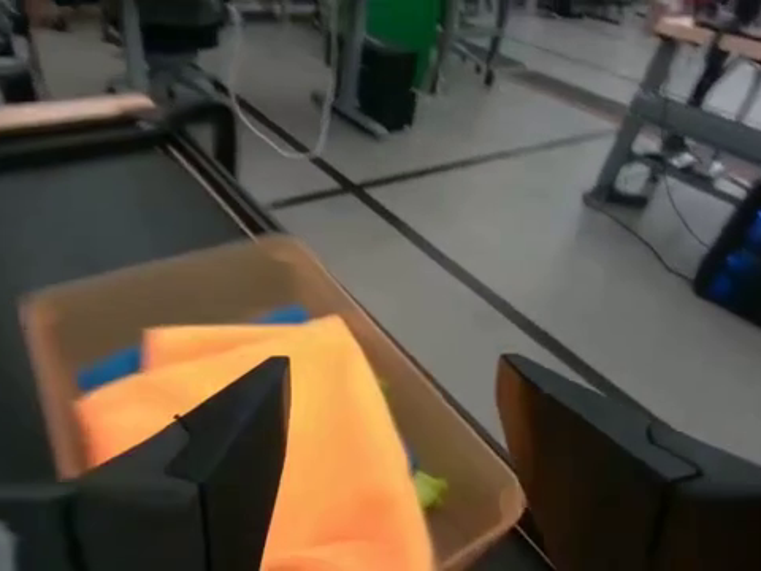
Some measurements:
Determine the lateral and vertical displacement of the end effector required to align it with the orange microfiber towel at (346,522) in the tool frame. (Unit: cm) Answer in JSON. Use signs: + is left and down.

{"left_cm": 0.9, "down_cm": 11.0}

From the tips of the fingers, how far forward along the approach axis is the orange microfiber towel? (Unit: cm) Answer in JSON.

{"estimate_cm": 6.9}

